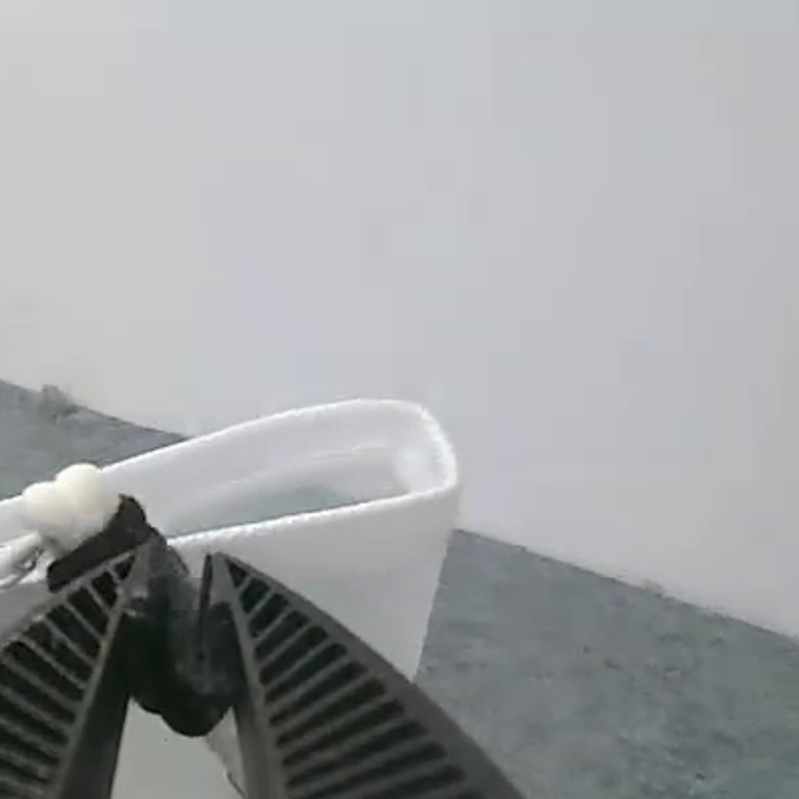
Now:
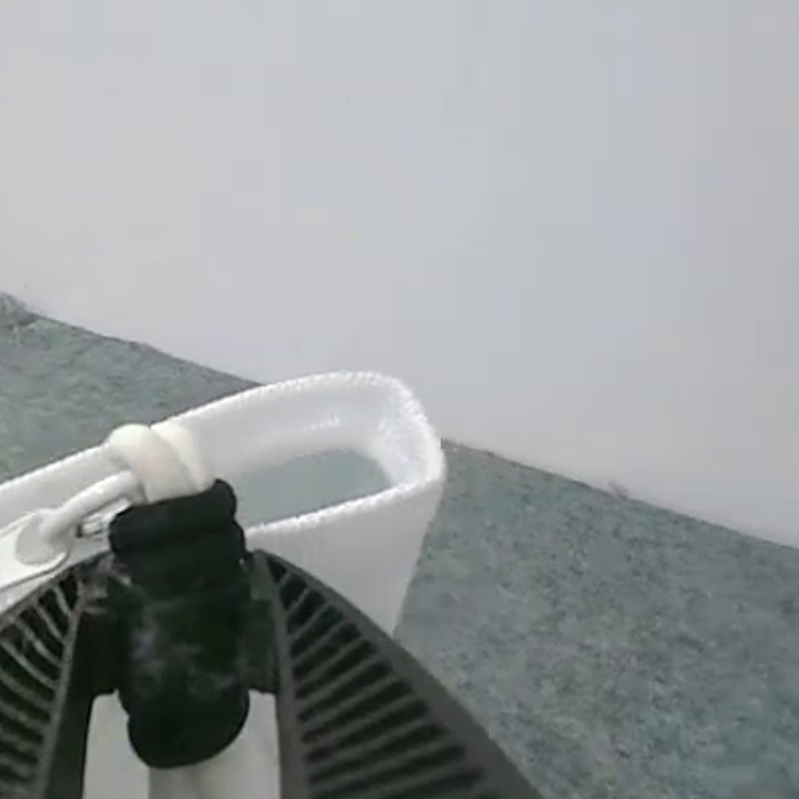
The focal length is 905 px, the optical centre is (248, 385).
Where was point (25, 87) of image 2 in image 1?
[80, 193]
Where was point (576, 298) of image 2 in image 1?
[604, 395]
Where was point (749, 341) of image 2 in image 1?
[777, 438]
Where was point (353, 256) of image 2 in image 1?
[386, 352]
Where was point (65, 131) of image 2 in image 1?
[115, 233]
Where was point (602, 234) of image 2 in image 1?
[628, 333]
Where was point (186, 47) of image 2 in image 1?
[231, 157]
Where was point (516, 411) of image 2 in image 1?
[547, 506]
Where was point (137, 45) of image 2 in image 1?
[187, 155]
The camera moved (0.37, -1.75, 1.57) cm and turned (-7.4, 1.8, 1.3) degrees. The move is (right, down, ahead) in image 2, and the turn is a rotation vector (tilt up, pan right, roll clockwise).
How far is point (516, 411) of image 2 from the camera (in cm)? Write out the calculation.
Same point in image 1: (547, 506)
Lens distortion: small
Corrected for the turn = (547, 506) rotated by (7.4, -1.8, -1.3) degrees = (515, 381)
Shift in y = 381 - 411 = -30 px
Pixels from centre = 381 - 385 = -4 px
Depth = (focal length · move down - pixels from centre · move ahead) / shift = (905 · (-1.75) - (-4) · 1.57) / (-30) = (-1583.75 - (-6.28)) / (-30) = -1577.47 / (-30) = 52.6 cm
